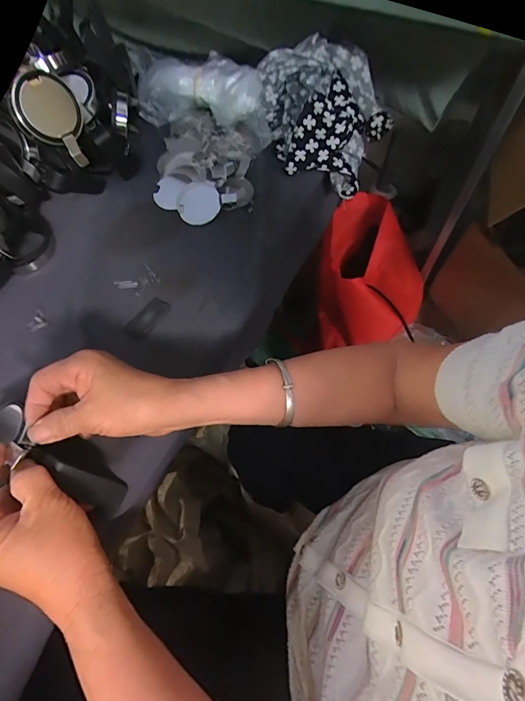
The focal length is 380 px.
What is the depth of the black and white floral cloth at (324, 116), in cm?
54.5
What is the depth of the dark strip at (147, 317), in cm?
40.4
